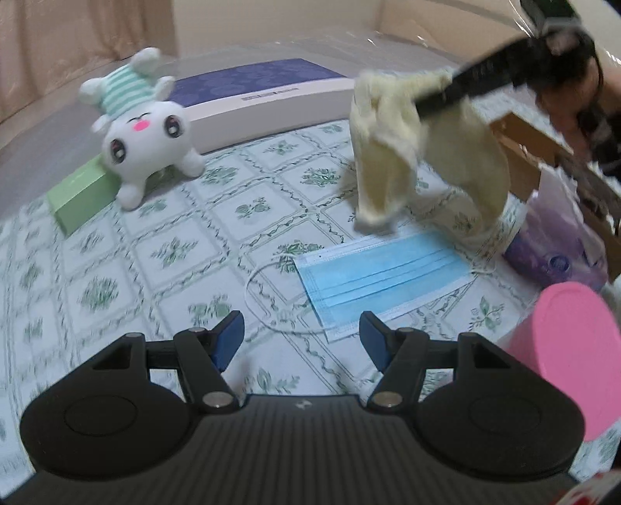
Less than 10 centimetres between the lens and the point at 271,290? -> nope
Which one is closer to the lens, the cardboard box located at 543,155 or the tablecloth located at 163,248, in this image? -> Closer: the tablecloth
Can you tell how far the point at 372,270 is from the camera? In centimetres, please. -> Depth: 27.3 centimetres.
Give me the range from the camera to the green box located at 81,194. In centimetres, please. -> 28.6 centimetres, roughly.
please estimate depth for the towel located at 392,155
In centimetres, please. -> That's 24.7 centimetres.
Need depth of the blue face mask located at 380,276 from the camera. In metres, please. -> 0.269 metres or so.
